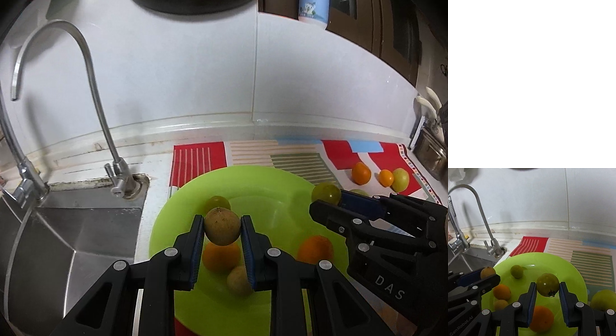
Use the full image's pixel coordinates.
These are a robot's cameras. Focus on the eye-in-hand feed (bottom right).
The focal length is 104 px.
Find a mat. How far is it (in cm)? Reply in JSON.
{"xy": [593, 257], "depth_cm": 24.2}
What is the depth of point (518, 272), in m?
0.209
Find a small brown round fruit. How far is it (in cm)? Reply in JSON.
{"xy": [487, 272], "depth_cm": 14.2}
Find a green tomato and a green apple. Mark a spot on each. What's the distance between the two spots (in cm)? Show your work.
Green tomato: pixel (548, 286), depth ≈ 10.7 cm
Green apple: pixel (605, 300), depth ≈ 12.0 cm
Gap in the image plane ≈ 8.5 cm
Depth gap = 12.0 - 10.7 = 1.3 cm
Straight-line distance = √(gap in the image plane² + depth gap²) = √(8.5² + 1.3²) = 8.6 cm
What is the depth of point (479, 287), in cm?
10.8
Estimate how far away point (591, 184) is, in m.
0.190
